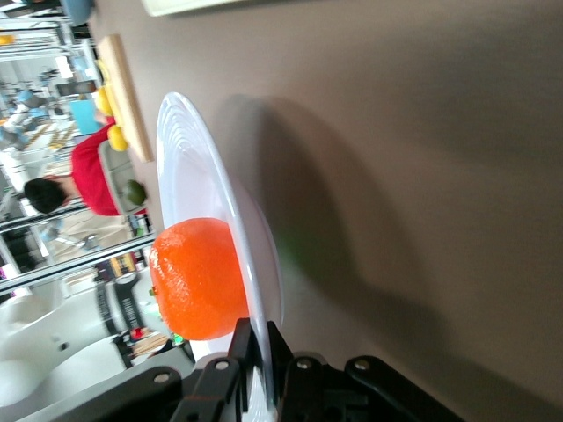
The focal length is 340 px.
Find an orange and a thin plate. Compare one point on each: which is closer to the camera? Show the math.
Orange: at (198, 276), depth ≈ 18.1 cm
Thin plate: at (190, 175), depth ≈ 25.4 cm
Depths: 18.1 < 25.4
Answer: orange
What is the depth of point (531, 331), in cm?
9.3
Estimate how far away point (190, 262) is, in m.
0.183
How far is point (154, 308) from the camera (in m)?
0.714
